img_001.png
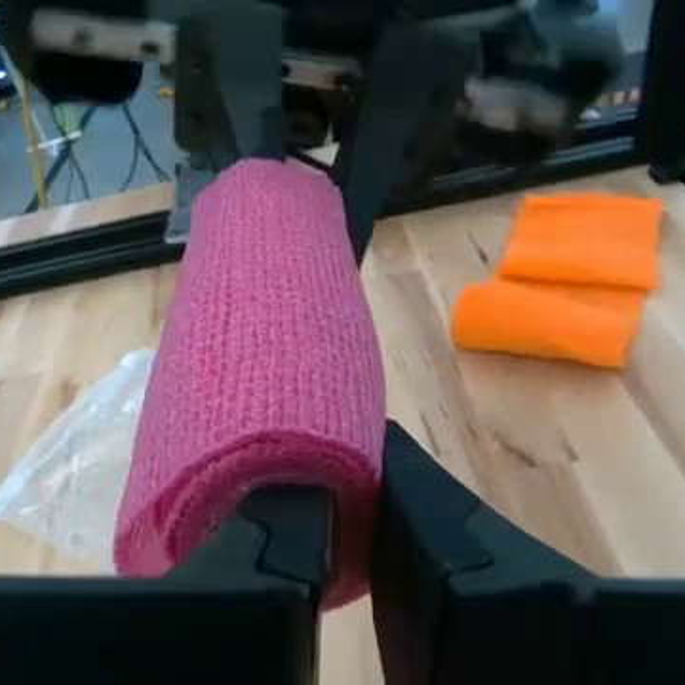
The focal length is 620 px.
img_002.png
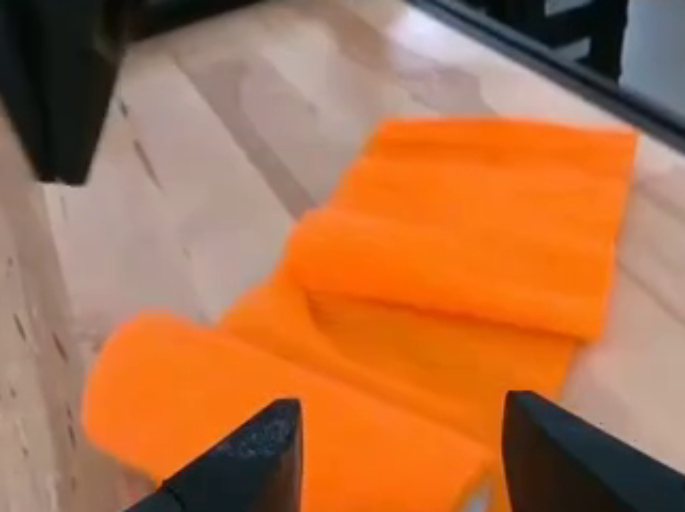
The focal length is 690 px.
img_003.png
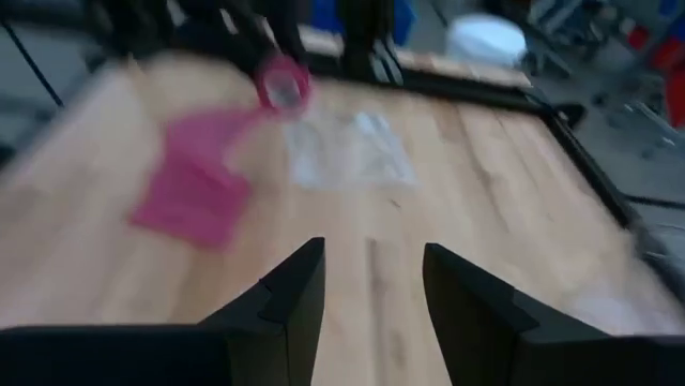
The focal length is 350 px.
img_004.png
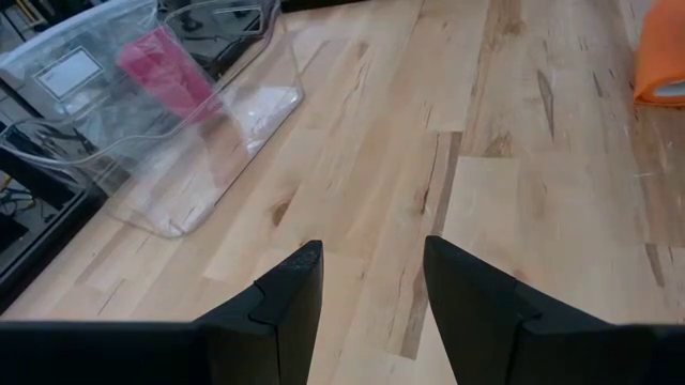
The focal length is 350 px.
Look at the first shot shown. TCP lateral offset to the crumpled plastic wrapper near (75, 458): 6.1 inches left
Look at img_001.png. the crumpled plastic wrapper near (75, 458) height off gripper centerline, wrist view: 6.1 inches down
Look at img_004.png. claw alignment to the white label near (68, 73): 10.8 inches left, 2.1 inches up
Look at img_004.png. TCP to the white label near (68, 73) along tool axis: 9.7 inches
